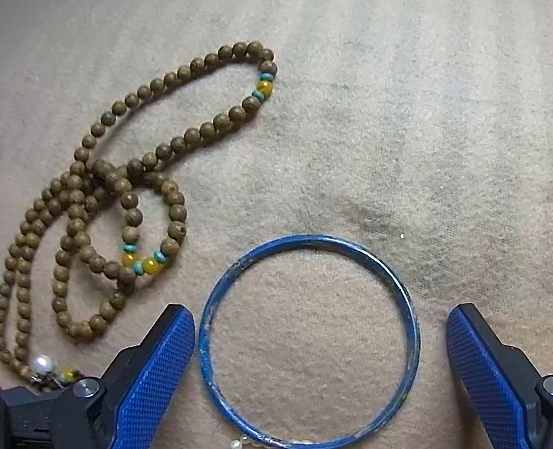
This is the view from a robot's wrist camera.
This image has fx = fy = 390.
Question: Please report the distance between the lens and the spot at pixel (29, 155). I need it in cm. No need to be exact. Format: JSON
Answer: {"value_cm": 17}

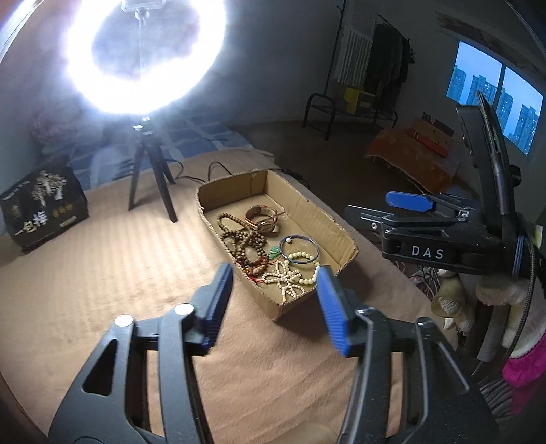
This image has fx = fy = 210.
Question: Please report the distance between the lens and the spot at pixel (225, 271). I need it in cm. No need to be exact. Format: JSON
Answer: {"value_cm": 11}

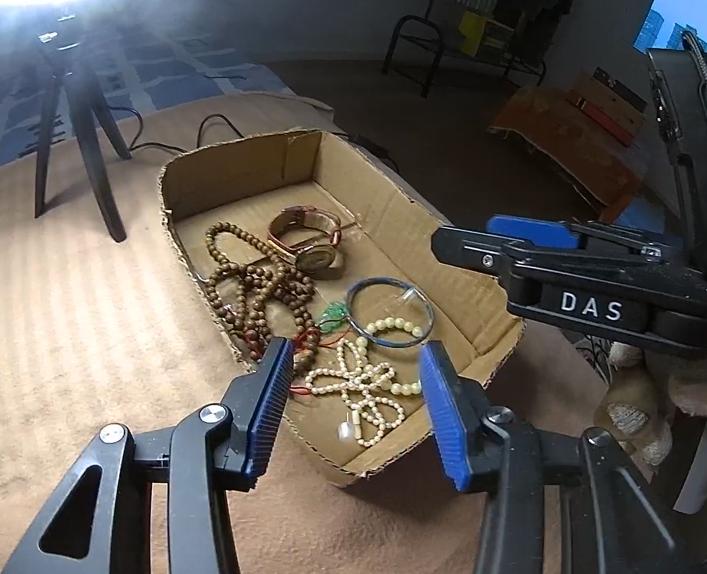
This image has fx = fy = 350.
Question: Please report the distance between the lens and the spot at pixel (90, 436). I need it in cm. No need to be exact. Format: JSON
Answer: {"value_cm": 16}

